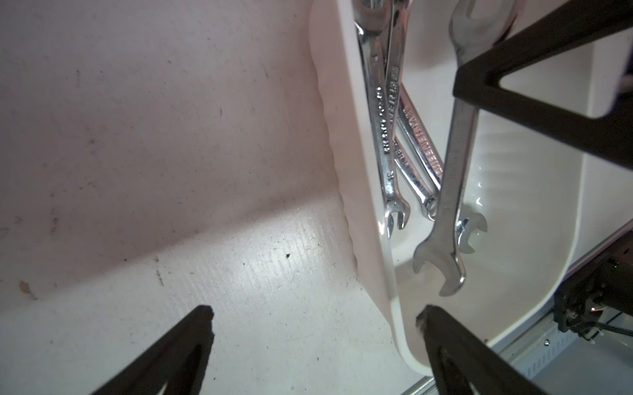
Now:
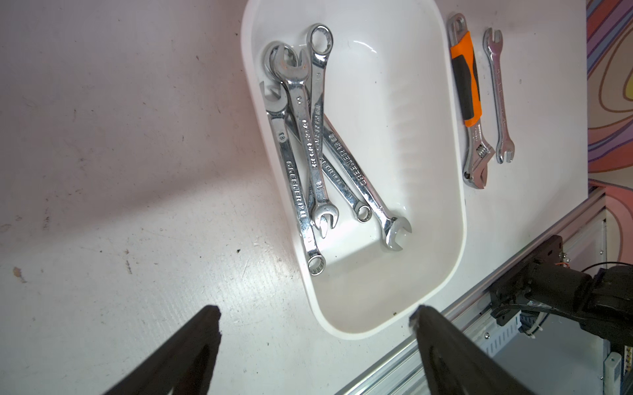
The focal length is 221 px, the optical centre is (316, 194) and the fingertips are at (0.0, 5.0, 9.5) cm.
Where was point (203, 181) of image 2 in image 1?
[247, 169]
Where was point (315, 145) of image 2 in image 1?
[388, 122]
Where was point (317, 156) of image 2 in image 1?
[390, 137]
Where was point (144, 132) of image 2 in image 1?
[171, 103]
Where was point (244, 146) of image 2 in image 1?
[297, 123]
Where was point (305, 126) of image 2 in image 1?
[379, 95]
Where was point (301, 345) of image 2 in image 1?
[353, 358]
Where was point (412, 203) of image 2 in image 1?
[491, 196]
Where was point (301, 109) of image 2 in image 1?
[376, 71]
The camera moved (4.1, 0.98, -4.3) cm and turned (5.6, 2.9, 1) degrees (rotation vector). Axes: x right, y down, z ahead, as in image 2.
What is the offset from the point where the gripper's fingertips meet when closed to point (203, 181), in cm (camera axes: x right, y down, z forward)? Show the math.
Same point in image 1: (247, 169)
Lens distortion: small
Without the rotation = (247, 169) rotated by (-5.6, -2.9, -1) degrees = (235, 192)
Parallax in x = 235 - 203 = 32 px
Pixels from centre = 235 - 316 = -81 px
Depth = (focal length × move right - pixels from centre × move ahead) / parallax = (221 × 4.1 - (-81) × (-4.3)) / 32 = (906.1 - 348.3) / 32 = 557.8 / 32 = 17.4 cm
Right of the camera = (x - centre x) × depth / focal length = (203 - 316) × 17.4 / 221 = -8.9 cm
Down from the camera = (y - centre y) × depth / focal length = (181 - 194) × 17.4 / 221 = -1.0 cm
From the fingertips = (right, down, depth) - fingertips = (-8.9, -1.0, 17.4) - (0.0, 5.0, 9.5) = (-8.9, -6.0, 7.9) cm
Would closing now pinch that exact spot? no
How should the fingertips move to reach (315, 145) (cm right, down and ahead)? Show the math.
Same point in image 1: (388, 122)
Lens distortion: small
Without the rotation = (388, 122) rotated by (-5.6, -2.9, -1) degrees = (373, 145)
Parallax in x = 373 - 315 = 58 px
Pixels from centre = 373 - 316 = 57 px
Depth = (focal length × move right - pixels from centre × move ahead) / parallax = (221 × 4.1 - 57 × (-4.3)) / 58 = (906.1 - (-245.1)) / 58 = 1151.2 / 58 = 19.8 cm
Right of the camera ≈ -0.1 cm
Down from the camera ≈ -4.1 cm
From the fingertips = (right, down, depth) - fingertips = (-0.1, -4.1, 19.8) - (0.0, 5.0, 9.5) = (-0.1, -9.1, 10.3) cm
Would closing now pinch that exact spot? no
